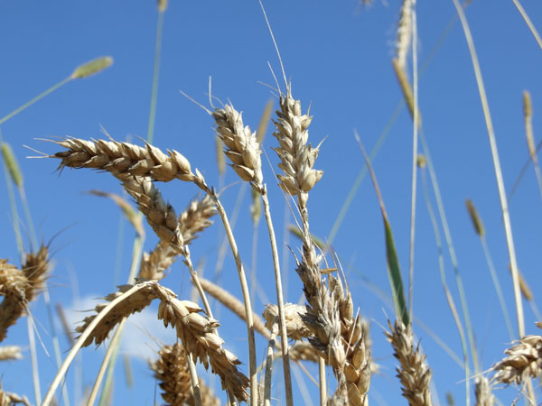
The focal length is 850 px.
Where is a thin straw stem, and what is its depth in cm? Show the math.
Location: (155, 77)
Edge pixels: (150, 143), (161, 11)
Apparent size = sqrt((161 - 150)^2 + (143 - 11)^2) = 132 px
True size: about 10.8 cm
Distance = focal length * true size / apparent size = 850 * 10.8 / 132 = 69.5 cm
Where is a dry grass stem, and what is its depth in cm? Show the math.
Location: (233, 304)
Edge pixels: (200, 278), (268, 333)
Apparent size = sqrt((268 - 200)^2 + (333 - 278)^2) = 87 px
True size: about 5.6 cm
Distance = focal length * true size / apparent size = 850 * 5.6 / 87 = 54.7 cm
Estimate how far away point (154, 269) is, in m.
0.527
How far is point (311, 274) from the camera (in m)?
0.343
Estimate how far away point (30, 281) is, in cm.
51.7
